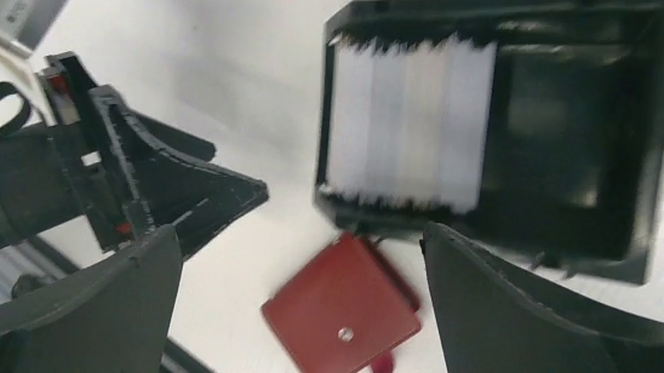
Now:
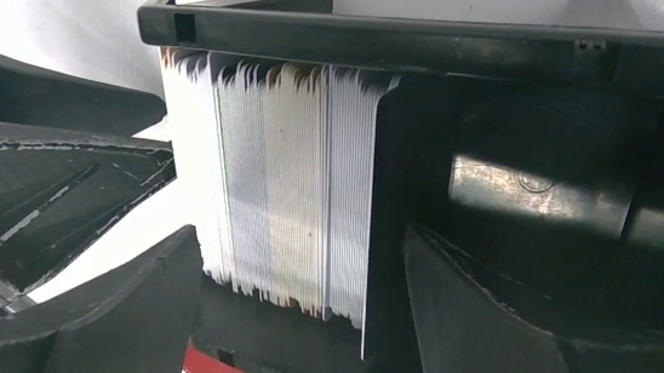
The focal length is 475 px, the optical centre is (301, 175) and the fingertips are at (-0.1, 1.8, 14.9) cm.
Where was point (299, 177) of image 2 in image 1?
[426, 108]
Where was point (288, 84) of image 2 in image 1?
[425, 49]
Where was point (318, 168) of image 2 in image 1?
[439, 102]
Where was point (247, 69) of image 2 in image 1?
[399, 43]
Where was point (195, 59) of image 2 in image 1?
[363, 43]
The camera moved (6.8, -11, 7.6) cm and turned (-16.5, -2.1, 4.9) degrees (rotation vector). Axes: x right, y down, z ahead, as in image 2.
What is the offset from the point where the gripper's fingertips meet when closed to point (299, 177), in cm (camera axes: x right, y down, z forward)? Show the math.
Match in image 1: (426, 108)
Lens distortion: small
Corrected for the turn = (426, 108) rotated by (16.5, 2.1, -4.9) degrees = (444, -56)
Shift in y = -56 - 177 = -233 px
Pixels from centre = -56 - 175 = -231 px
Depth = (focal length × move down - pixels from centre × move ahead) / shift = (475 × (-11) - (-231) × 7.6) / (-233) = (-5225 - (-1755.6)) / (-233) = -3469.4 / (-233) = 14.9 cm
Right of the camera = (x - centre x) × depth / focal length = (299 - 301) × 14.9 / 475 = -0.1 cm
Down from the camera = (y - centre y) × depth / focal length = (177 - 175) × 14.9 / 475 = 0.1 cm
Offset = (right, down, depth) - fingertips = (-0.1, 0.1, 14.9) - (-0.1, 1.8, 14.9) = (0.0, -1.7, 0.0) cm
Between the fingers? maybe
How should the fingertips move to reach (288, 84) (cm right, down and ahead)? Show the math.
Match in image 1: (425, 49)
Lens distortion: small
Corrected for the turn = (425, 49) rotated by (16.5, 2.1, -4.9) degrees = (443, -130)
Shift in y = -130 - 84 = -214 px
Pixels from centre = -130 - 175 = -305 px
Depth = (focal length × move down - pixels from centre × move ahead) / shift = (475 × (-11) - (-305) × 7.6) / (-214) = (-5225 - (-2318)) / (-214) = -2907 / (-214) = 13.6 cm
Right of the camera = (x - centre x) × depth / focal length = (288 - 301) × 13.6 / 475 = -0.4 cm
Down from the camera = (y - centre y) × depth / focal length = (84 - 175) × 13.6 / 475 = -2.6 cm
Offset = (right, down, depth) - fingertips = (-0.4, -2.6, 13.6) - (-0.1, 1.8, 14.9) = (-0.3, -4.4, -1.3) cm
Between the fingers? no
